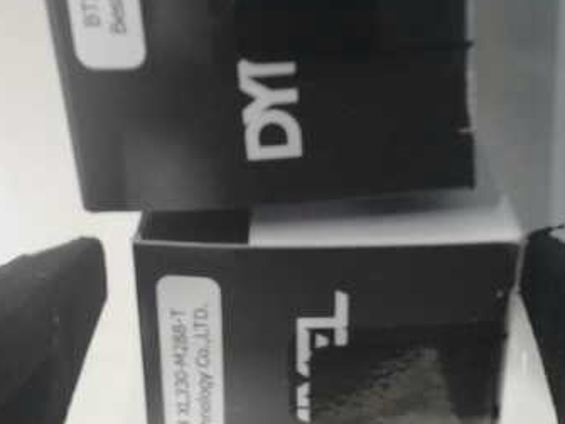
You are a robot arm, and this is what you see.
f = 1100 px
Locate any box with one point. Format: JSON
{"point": [321, 413]}
